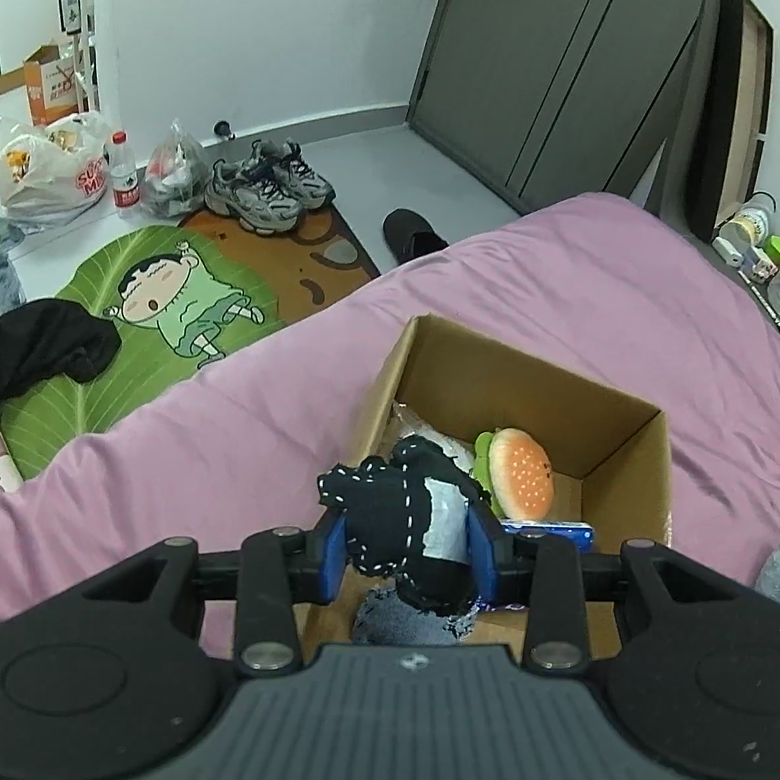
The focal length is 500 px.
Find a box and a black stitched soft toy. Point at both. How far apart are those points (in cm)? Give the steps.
Box: at (463, 380), depth ≈ 27.7 cm
Black stitched soft toy: at (404, 506), depth ≈ 13.6 cm
Offset in the image plane ≈ 4.9 cm
Depth offset = 27.7 − 13.6 = 14.1 cm
Straight-line distance = √(offset in the image plane² + depth offset²) = √(4.9² + 14.1²) = 14.9 cm
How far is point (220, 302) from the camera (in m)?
0.90
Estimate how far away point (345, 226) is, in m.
1.10
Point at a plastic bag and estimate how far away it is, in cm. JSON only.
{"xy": [176, 174], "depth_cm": 91.6}
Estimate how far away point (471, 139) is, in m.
1.33
